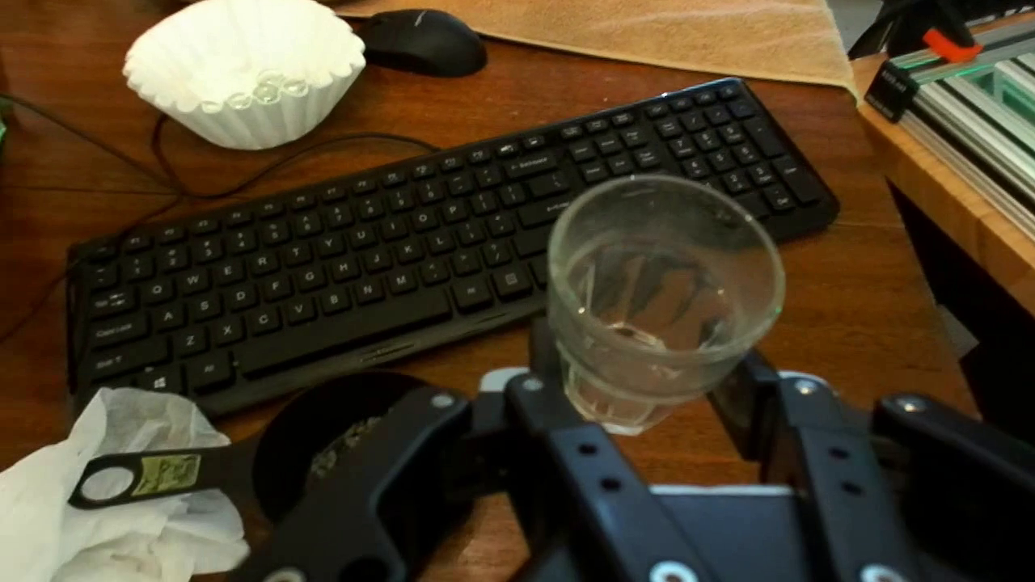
Operator: Relative to the camera, what is the 3D location of the cup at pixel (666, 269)? Give three values in cm along the axes x right, y down, z forward.
Robot: (3.9, -0.6, 16.1)
Operator: Identify the white tissue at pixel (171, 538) and give its position relative to the camera as x, y, z in cm, using the axes x right, y down, z forward.
Robot: (-15.1, 10.6, 25.5)
